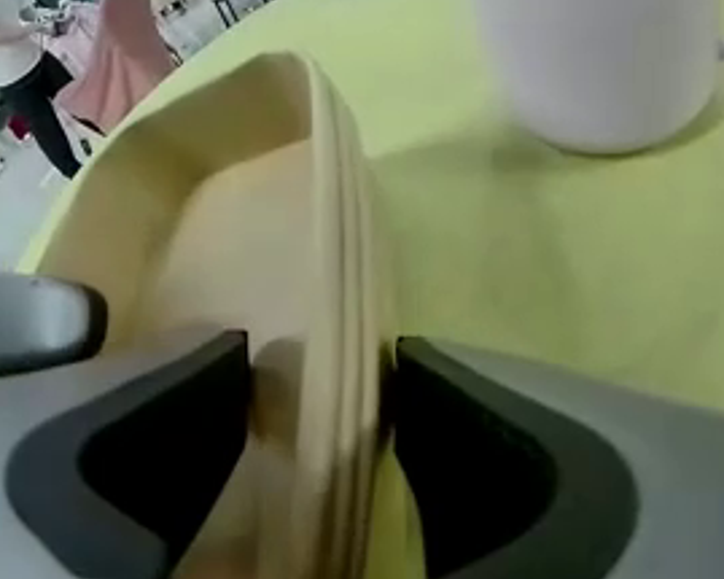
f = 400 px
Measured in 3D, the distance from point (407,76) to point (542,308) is 15 centimeters.
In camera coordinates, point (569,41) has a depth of 9 centimeters.
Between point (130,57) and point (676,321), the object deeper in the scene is point (130,57).
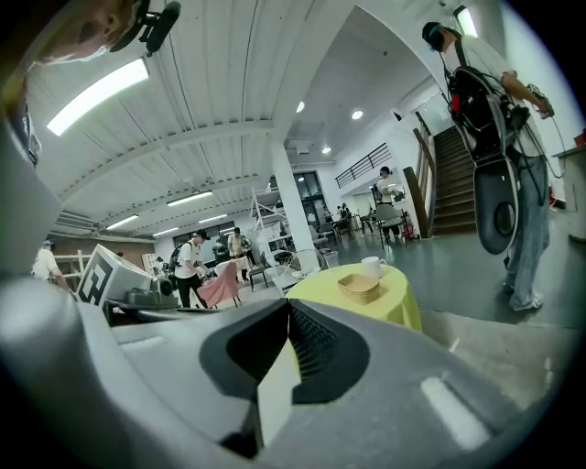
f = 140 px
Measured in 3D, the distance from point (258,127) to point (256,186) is 224 centimeters.
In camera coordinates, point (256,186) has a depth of 395 centimeters.
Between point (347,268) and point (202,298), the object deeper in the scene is point (202,298).
